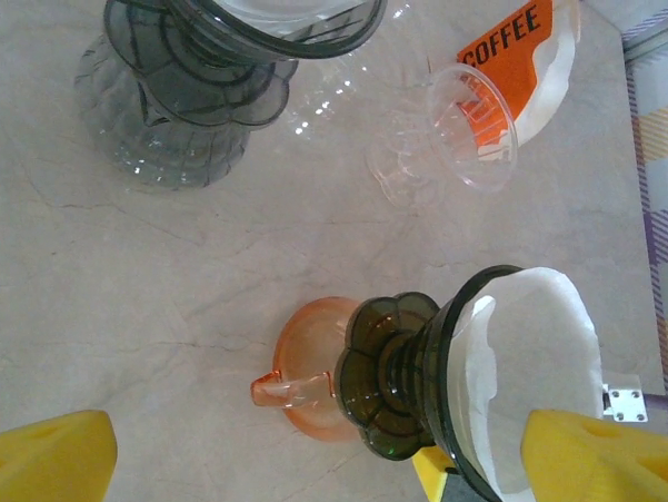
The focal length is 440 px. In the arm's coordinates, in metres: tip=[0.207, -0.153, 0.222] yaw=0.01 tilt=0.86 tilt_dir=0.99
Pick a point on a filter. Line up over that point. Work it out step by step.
Filter: at (544, 367)
Spot straight below the gripper: (130, 393)
Offset right in the image ~ 0.131 m
Offset up in the image ~ 0.014 m
Image right, in the arm's axes = (cos(yaw), sin(yaw)) = (cos(0.01), sin(0.01)) = (1.000, 0.010)
Image up, in the arm's axes = (-sin(yaw), cos(yaw)) = (-0.010, 1.000)
Move = offset right * image right + offset up * image up = 0.131 * (1.000, 0.010) + 0.014 * (-0.010, 1.000) = (0.131, 0.015) m
Target = tip + move = (0.207, -0.153) + (0.131, 0.015) = (0.338, -0.138) m
Distance to move = sqrt(0.131**2 + 0.015**2) = 0.132 m
Lined up before moving (within 0.02 m)? 0.132 >= 0.02, so no
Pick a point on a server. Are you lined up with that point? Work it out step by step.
Server: at (309, 384)
Spot straight below the gripper: (130, 393)
Offset right in the image ~ 0.082 m
Offset up in the image ~ 0.005 m
Image right, in the arm's axes = (cos(yaw), sin(yaw)) = (cos(0.01), sin(0.01)) = (1.000, 0.010)
Image up, in the arm's axes = (-sin(yaw), cos(yaw)) = (-0.010, 1.000)
Move = offset right * image right + offset up * image up = 0.082 * (1.000, 0.010) + 0.005 * (-0.010, 1.000) = (0.082, 0.006) m
Target = tip + move = (0.207, -0.153) + (0.082, 0.006) = (0.289, -0.147) m
Distance to move = sqrt(0.082**2 + 0.006**2) = 0.082 m
Lined up (within 0.02 m)? 0.082 >= 0.02, so no
